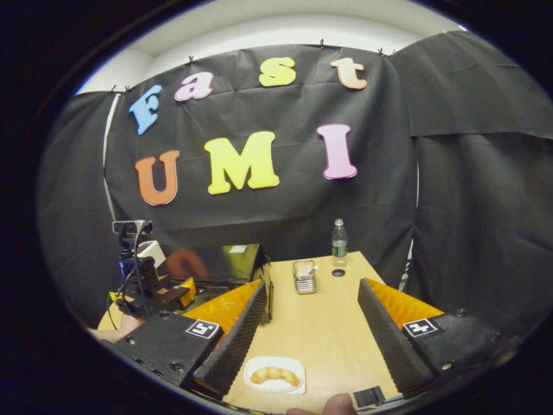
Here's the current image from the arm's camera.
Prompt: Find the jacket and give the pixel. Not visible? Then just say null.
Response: null

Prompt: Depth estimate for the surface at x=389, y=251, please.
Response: 0.909 meters

